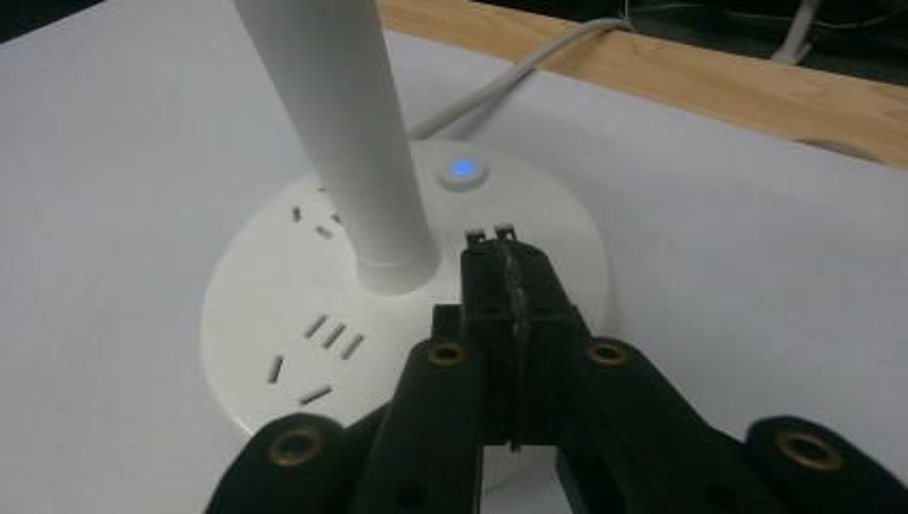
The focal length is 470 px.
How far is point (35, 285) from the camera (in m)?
0.188
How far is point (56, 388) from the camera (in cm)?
15.5
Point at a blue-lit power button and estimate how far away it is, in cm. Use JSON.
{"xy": [465, 170], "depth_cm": 15.1}
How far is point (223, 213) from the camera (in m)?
0.203
